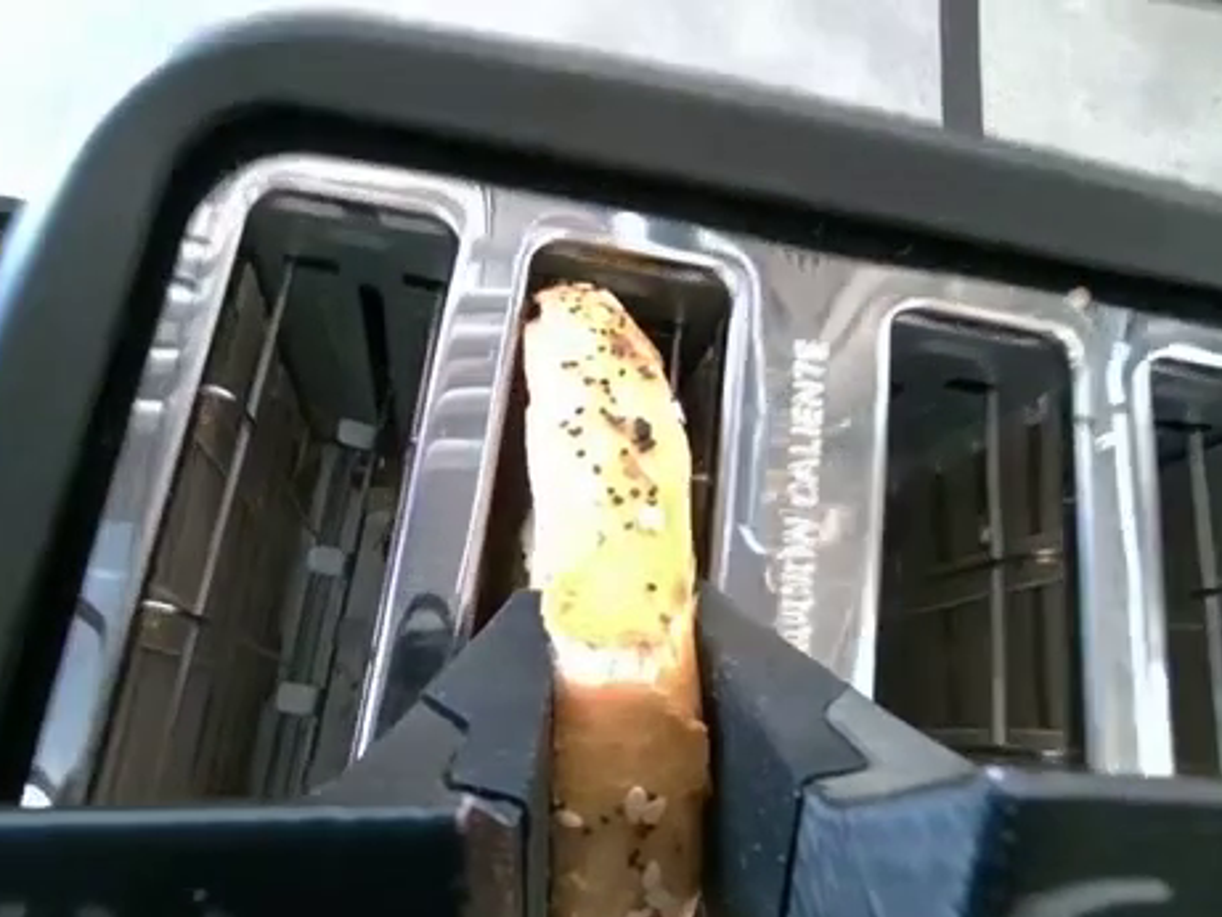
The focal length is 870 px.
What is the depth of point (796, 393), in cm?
12.8
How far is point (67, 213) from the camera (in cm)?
11.7
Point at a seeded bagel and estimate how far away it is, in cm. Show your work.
Position in the image: (608, 504)
Edges: (544, 621), (698, 613)
Apparent size = √((698 - 544)² + (621 - 613)²) = 154 px
Physical size ≈ 1.7 cm
Distance = focal length × physical size / apparent size = 870 × 1.7 / 154 = 9.6 cm
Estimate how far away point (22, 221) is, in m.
0.118
